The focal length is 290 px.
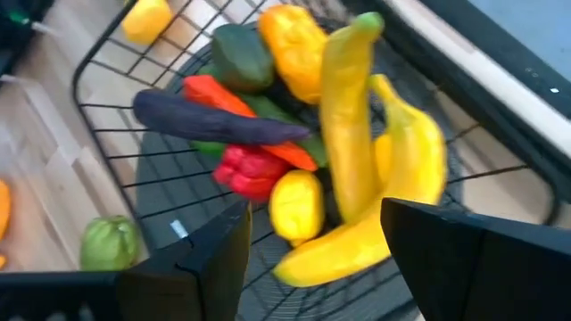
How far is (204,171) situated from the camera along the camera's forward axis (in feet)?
1.116

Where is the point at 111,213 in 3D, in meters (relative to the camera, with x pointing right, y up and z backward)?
(-0.245, -0.072, -0.391)

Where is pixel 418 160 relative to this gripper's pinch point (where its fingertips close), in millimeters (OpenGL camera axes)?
(74, 19, -83)

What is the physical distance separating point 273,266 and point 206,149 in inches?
5.59

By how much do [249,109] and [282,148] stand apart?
0.173ft

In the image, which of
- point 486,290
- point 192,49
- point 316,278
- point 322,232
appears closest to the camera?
point 486,290

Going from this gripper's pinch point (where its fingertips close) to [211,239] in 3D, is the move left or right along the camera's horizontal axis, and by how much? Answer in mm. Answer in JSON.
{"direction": "left", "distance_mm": 30}

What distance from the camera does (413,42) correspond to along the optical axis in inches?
9.92

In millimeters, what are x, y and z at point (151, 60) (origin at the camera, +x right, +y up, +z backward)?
(-174, 125, -356)

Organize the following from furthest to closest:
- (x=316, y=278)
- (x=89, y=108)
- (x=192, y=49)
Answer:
(x=89, y=108), (x=192, y=49), (x=316, y=278)

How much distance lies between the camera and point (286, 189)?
262 millimetres

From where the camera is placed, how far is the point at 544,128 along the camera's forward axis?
0.225 metres

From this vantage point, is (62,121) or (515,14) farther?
(62,121)

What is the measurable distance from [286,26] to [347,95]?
96 millimetres

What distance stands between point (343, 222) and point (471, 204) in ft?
0.365

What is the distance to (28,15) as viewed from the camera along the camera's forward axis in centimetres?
43.5

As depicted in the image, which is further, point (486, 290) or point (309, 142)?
point (309, 142)

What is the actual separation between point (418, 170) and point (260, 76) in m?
0.153

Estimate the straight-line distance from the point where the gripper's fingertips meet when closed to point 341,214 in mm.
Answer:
151

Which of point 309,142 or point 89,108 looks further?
point 89,108

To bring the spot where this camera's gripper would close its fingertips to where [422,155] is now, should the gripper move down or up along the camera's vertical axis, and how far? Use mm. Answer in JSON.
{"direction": "up", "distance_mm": 22}

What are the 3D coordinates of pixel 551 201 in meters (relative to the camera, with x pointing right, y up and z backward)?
(0.210, -0.033, -0.231)

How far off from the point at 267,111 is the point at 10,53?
1.579 ft

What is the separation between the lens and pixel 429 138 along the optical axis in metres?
0.191

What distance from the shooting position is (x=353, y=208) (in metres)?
0.242

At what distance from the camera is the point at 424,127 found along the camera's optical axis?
19.3 cm

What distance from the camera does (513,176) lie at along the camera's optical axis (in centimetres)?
24.0
